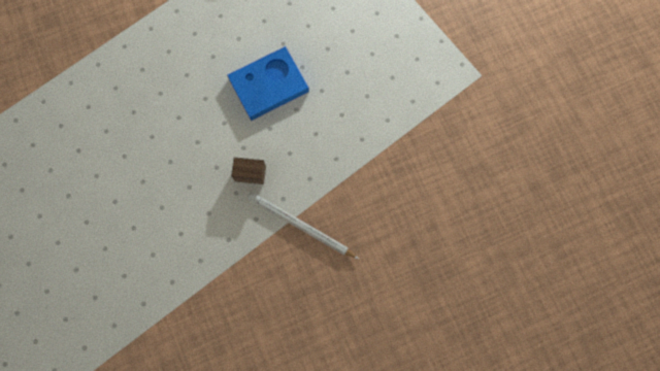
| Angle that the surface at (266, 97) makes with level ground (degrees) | 0 |
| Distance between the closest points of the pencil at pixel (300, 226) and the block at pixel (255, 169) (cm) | 1 |
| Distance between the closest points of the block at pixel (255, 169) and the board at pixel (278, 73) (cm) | 5 |
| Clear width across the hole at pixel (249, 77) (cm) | 1 |
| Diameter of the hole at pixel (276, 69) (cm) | 3 |
